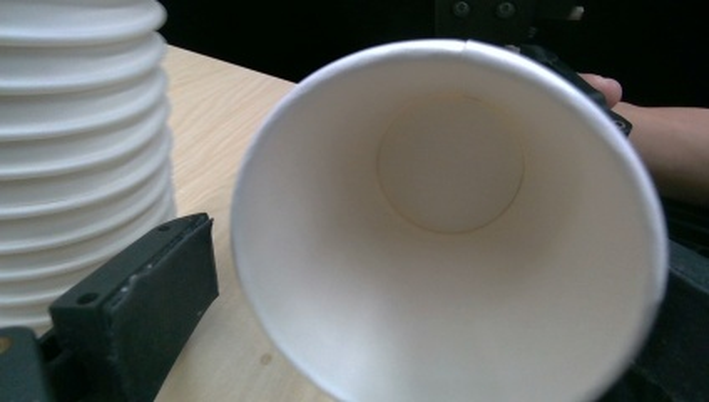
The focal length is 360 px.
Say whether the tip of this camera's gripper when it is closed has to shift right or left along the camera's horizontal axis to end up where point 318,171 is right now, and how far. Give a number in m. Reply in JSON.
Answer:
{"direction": "left", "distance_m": 0.019}

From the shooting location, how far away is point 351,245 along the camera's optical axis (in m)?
0.118

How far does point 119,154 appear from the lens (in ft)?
0.372

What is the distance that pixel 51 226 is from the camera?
0.362ft

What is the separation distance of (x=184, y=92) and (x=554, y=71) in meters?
0.409

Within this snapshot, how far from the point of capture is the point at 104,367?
0.062 m

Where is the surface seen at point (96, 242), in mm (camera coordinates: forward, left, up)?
(123, 89, -14)

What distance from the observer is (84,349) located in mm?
60

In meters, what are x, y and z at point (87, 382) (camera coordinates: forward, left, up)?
(0.063, 0.047, -0.032)

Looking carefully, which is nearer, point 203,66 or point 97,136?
point 97,136

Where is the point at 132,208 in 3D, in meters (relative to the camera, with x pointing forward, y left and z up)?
(0.131, 0.081, -0.003)

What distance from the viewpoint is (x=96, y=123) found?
102 millimetres

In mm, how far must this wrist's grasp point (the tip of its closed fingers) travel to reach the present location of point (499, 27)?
113

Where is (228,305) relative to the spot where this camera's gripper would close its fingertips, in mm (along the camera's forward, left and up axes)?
(105, 86, -55)

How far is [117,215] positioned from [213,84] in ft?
1.291

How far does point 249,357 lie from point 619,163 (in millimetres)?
191

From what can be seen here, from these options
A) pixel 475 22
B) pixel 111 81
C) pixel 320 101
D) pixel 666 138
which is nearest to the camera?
pixel 320 101

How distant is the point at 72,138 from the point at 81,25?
0.099ft

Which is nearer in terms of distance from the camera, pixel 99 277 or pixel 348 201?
pixel 99 277

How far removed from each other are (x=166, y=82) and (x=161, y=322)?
0.312 feet

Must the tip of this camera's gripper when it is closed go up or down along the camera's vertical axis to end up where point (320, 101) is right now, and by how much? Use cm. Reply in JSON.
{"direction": "up", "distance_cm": 2.5}

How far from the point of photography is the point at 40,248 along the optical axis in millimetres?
111

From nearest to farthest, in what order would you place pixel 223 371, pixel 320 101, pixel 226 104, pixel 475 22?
1. pixel 320 101
2. pixel 475 22
3. pixel 223 371
4. pixel 226 104

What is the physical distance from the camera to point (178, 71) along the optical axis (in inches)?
19.11

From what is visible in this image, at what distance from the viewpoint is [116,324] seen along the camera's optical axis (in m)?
0.061

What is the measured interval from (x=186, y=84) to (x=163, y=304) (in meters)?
0.455

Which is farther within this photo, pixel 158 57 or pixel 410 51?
pixel 158 57
